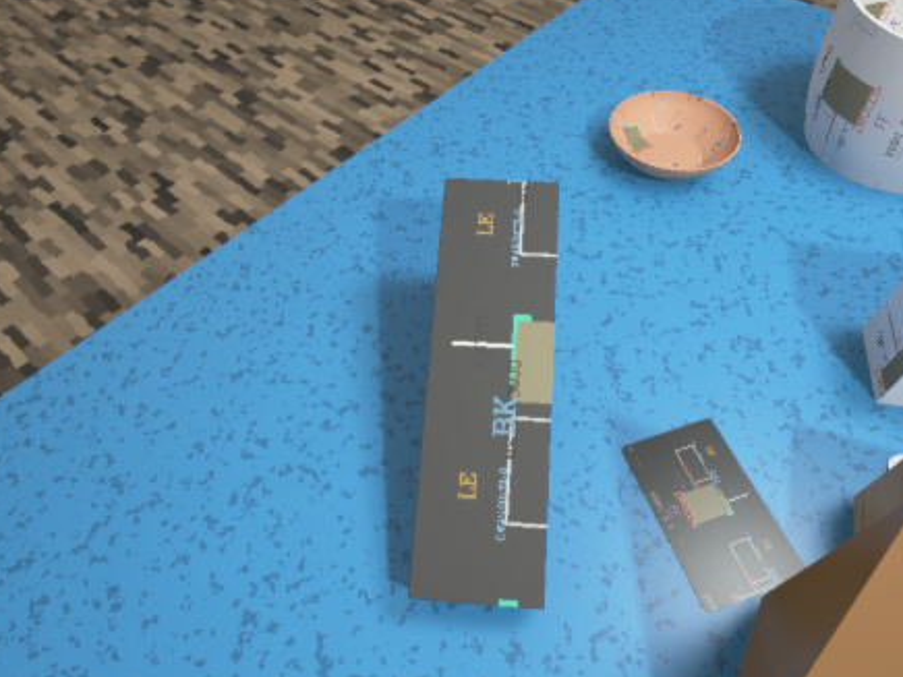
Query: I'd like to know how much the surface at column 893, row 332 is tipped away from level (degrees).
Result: about 90°
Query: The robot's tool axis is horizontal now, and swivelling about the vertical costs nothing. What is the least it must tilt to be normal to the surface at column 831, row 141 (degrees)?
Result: about 15°
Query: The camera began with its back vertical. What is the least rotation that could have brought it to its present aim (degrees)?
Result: about 55°
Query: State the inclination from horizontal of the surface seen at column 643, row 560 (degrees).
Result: about 0°
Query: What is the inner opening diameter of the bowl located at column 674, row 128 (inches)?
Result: about 3 inches
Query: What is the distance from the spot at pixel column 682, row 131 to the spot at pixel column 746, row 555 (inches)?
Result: about 12 inches
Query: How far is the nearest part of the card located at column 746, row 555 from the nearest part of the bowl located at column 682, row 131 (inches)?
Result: about 7 inches
